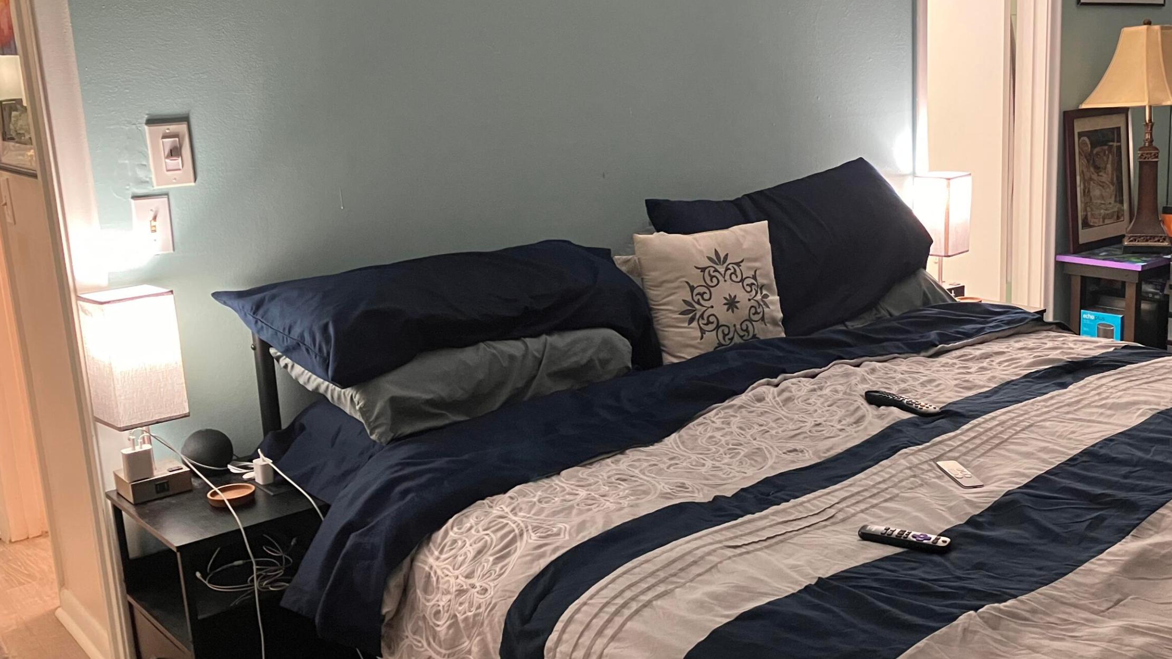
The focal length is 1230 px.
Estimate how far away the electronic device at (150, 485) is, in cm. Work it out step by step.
Edges: (116, 488), (192, 479)
Physical span: about 14.9 cm
Span in the image = sqrt((192 - 116)^2 + (488 - 479)^2) = 77 px
Distance from the camera = focal length * physical span / span in the image = 1230 * 14.9 / 77 = 238.0 cm
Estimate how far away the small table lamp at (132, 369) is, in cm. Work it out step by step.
Edges: (114, 289), (134, 437)
Physical span: about 28.8 cm
Span in the image = sqrt((134 - 114)^2 + (437 - 289)^2) = 149 px
Distance from the camera = focal length * physical span / span in the image = 1230 * 28.8 / 149 = 237.7 cm
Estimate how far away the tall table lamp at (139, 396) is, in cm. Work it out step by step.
Edges: (123, 287), (149, 475)
Physical span: about 36.6 cm
Span in the image = sqrt((149 - 123)^2 + (475 - 287)^2) = 190 px
Distance from the camera = focal length * physical span / span in the image = 1230 * 36.6 / 190 = 236.9 cm
